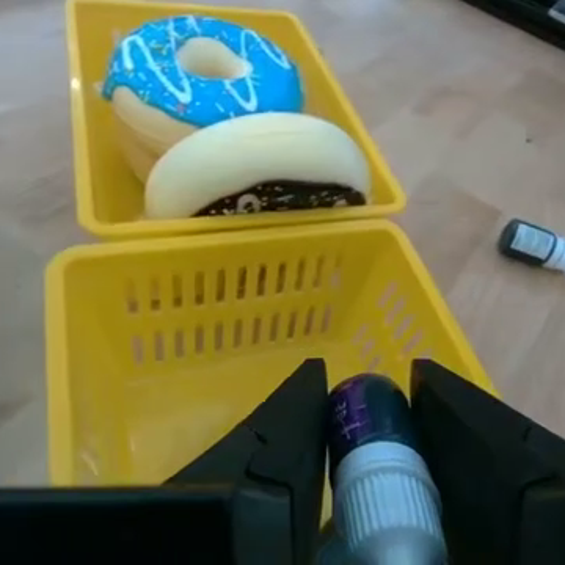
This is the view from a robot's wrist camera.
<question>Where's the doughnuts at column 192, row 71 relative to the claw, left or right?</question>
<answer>Left.</answer>
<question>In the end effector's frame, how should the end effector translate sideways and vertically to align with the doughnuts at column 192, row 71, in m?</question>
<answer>Left 0.063 meters, up 0.068 meters.</answer>
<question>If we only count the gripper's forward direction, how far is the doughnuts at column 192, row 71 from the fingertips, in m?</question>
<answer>0.130 meters.</answer>
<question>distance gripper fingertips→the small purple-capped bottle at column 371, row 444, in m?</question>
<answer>0.029 meters.</answer>
